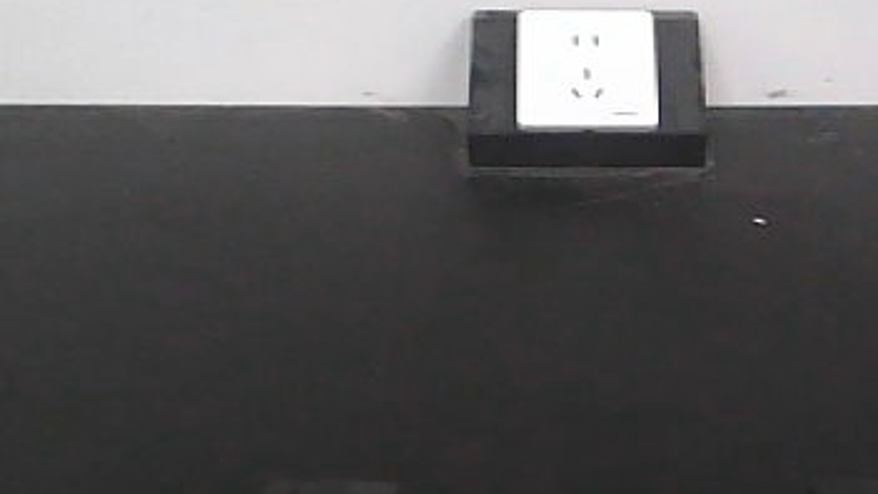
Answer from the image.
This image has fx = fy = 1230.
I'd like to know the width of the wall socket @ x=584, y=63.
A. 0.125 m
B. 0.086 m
B
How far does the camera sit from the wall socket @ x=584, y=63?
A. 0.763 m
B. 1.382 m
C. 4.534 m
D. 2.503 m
A
